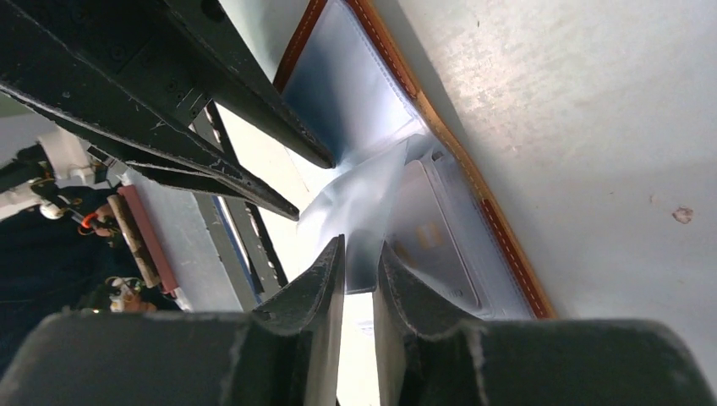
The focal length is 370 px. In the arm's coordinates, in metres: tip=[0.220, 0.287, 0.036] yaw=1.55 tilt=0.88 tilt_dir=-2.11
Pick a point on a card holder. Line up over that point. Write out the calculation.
Card holder: at (347, 85)
Spot straight below the gripper: (357, 244)
Error right in the image ~ -0.028 m
Error up in the image ~ 0.056 m
Image right, in the arm's axes = (cos(yaw), sin(yaw)) = (cos(1.55), sin(1.55)) = (0.021, 1.000)
Image up, in the arm's axes = (-sin(yaw), cos(yaw)) = (-1.000, 0.021)
Move = error right * image right + error up * image up = -0.028 * (0.021, 1.000) + 0.056 * (-1.000, 0.021) = (-0.057, -0.027) m
New position = tip + move = (0.220, 0.287) + (-0.057, -0.027) = (0.163, 0.260) m
Length of the move = sqrt((-0.057)**2 + (-0.027)**2) = 0.063 m
Lined up already (within 0.02 m)? 0.063 >= 0.02, so no
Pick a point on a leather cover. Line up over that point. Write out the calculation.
Leather cover: at (372, 24)
Spot straight below the gripper: (357, 244)
Error right in the image ~ -0.014 m (measured in the arm's xy plane; from this camera angle, the point appears right of the landing spot)
Error up in the image ~ 0.080 m
Image right, in the arm's axes = (cos(yaw), sin(yaw)) = (cos(1.55), sin(1.55)) = (0.021, 1.000)
Image up, in the arm's axes = (-sin(yaw), cos(yaw)) = (-1.000, 0.021)
Move = error right * image right + error up * image up = -0.014 * (0.021, 1.000) + 0.080 * (-1.000, 0.021) = (-0.080, -0.012) m
New position = tip + move = (0.220, 0.287) + (-0.080, -0.012) = (0.140, 0.275) m
Length of the move = sqrt((-0.080)**2 + (-0.012)**2) = 0.081 m
Lined up already (within 0.02 m)? 0.081 >= 0.02, so no
